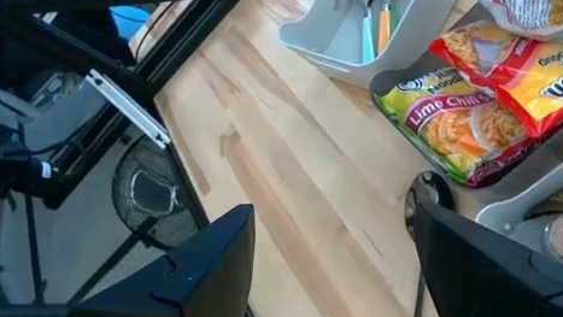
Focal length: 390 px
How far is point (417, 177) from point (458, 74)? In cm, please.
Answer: 9.3 cm
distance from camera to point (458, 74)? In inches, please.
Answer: 12.3 in
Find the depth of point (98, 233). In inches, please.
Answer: 81.3 in
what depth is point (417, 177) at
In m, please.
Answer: 0.336 m
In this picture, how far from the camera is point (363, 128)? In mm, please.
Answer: 417 mm
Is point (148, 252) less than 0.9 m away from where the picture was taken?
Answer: No
